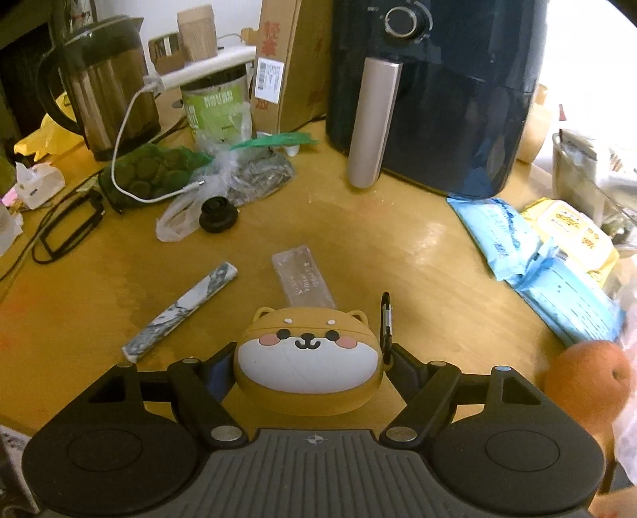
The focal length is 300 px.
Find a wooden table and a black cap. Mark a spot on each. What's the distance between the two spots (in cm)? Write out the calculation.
Wooden table: pixel (398, 247), depth ~ 27.5 cm
Black cap: pixel (218, 215), depth ~ 27.8 cm
Difference in the image plane ~ 17.7 cm
Depth difference = 27.8 - 27.5 = 0.3 cm
Total distance = sqrt(difference in the image plane**2 + depth difference**2) = sqrt(17.7**2 + 0.3**2) = 17.7 cm
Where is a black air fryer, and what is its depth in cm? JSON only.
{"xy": [438, 92], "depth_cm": 22.9}
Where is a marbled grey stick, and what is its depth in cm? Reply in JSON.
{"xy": [179, 309], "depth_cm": 22.3}
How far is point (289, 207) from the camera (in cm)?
31.1
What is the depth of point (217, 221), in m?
0.282
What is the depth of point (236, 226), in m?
0.294
